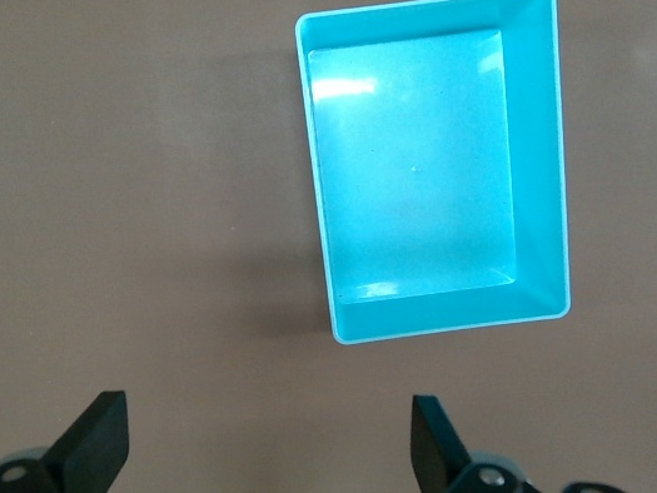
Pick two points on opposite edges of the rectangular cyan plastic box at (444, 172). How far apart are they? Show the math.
Real size ≈ 31.5 cm
Endpoints: (423, 1), (464, 327)
Apparent size = sqrt((464 - 423)^2 + (327 - 1)^2) = 329 px
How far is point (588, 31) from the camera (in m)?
0.54
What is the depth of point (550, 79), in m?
0.45
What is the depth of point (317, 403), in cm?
59.7
